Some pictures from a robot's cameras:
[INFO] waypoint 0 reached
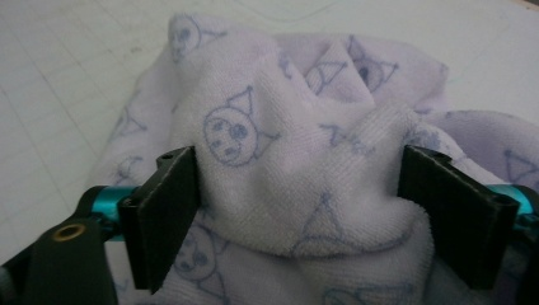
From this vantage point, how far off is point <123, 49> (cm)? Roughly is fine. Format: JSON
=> {"estimate_cm": 22}
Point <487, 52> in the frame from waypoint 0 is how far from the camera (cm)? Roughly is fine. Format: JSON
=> {"estimate_cm": 24}
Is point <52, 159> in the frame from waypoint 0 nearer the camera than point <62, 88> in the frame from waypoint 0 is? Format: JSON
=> {"estimate": true}
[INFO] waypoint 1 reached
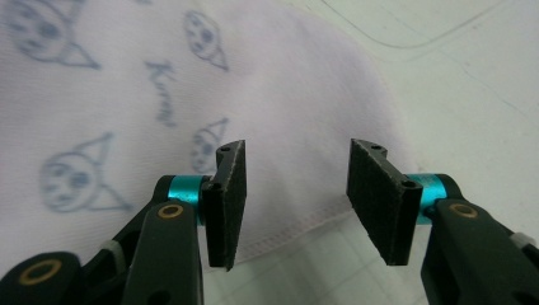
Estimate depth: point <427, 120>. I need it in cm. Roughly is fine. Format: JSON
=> {"estimate_cm": 13}
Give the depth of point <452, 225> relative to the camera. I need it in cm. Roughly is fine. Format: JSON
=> {"estimate_cm": 6}
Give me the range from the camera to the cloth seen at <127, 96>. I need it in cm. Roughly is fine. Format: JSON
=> {"estimate_cm": 13}
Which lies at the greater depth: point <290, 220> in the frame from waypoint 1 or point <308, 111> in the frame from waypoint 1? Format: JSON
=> {"estimate": "point <308, 111> in the frame from waypoint 1"}
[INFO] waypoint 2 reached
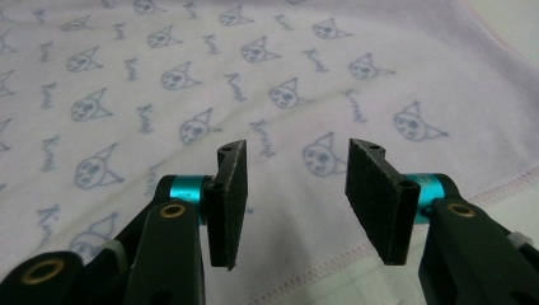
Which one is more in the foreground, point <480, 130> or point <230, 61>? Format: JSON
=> {"estimate": "point <480, 130>"}
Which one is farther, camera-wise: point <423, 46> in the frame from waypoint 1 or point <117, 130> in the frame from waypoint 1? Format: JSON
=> {"estimate": "point <423, 46> in the frame from waypoint 1"}
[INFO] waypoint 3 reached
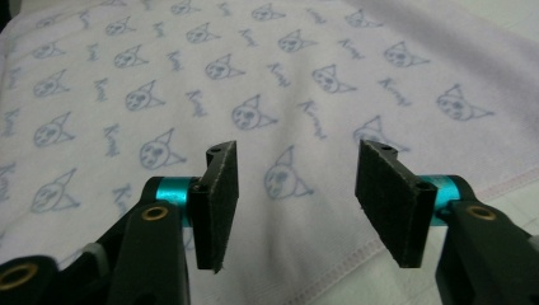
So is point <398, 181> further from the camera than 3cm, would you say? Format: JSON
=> {"estimate": true}
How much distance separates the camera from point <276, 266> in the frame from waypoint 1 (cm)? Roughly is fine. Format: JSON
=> {"estimate_cm": 11}
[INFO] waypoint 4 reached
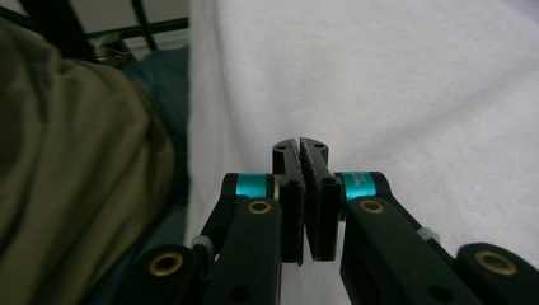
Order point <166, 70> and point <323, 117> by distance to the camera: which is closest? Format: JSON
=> {"estimate": "point <323, 117>"}
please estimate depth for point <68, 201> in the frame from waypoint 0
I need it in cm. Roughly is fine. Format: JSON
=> {"estimate_cm": 14}
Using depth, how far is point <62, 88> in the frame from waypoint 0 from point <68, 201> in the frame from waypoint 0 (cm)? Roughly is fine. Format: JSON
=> {"estimate_cm": 9}
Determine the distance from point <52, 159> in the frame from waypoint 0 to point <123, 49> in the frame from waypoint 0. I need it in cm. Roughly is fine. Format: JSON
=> {"estimate_cm": 11}
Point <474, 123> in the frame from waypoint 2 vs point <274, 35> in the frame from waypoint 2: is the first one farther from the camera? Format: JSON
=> {"estimate": false}
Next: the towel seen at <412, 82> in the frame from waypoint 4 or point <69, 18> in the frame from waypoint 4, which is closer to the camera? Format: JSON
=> {"estimate": "towel seen at <412, 82> in the frame from waypoint 4"}
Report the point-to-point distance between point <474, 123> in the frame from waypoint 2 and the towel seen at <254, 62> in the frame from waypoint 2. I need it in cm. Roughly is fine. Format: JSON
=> {"estimate_cm": 14}
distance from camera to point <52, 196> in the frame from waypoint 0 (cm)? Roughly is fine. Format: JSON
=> {"estimate_cm": 14}
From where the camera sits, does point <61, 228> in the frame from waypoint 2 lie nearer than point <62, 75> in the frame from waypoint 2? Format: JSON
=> {"estimate": true}
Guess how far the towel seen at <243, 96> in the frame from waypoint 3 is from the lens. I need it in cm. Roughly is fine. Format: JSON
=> {"estimate_cm": 19}
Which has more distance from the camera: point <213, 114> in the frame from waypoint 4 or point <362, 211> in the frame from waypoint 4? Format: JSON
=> {"estimate": "point <213, 114> in the frame from waypoint 4"}
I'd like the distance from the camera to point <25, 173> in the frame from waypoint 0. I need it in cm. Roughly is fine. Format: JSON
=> {"estimate_cm": 15}
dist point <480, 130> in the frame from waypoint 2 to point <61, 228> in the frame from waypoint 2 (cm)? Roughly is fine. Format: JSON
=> {"estimate_cm": 23}
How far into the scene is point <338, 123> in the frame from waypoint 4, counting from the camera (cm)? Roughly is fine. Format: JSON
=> {"estimate_cm": 18}
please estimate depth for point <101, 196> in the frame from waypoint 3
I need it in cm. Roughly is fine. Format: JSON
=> {"estimate_cm": 15}
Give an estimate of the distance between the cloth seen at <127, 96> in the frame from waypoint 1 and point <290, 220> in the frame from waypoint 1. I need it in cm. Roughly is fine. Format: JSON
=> {"estimate_cm": 10}
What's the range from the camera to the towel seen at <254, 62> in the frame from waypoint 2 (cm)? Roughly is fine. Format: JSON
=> {"estimate_cm": 20}
